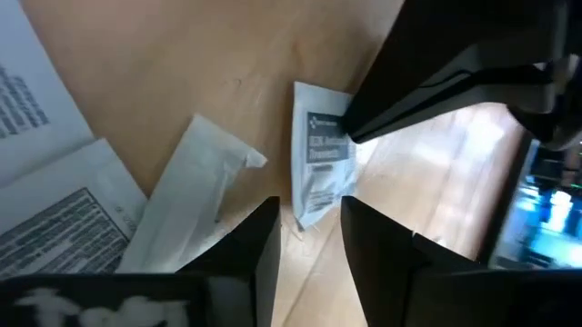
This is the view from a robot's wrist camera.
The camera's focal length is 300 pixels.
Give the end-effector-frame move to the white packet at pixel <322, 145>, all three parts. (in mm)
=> 3 to the right, 18 up, 24 forward
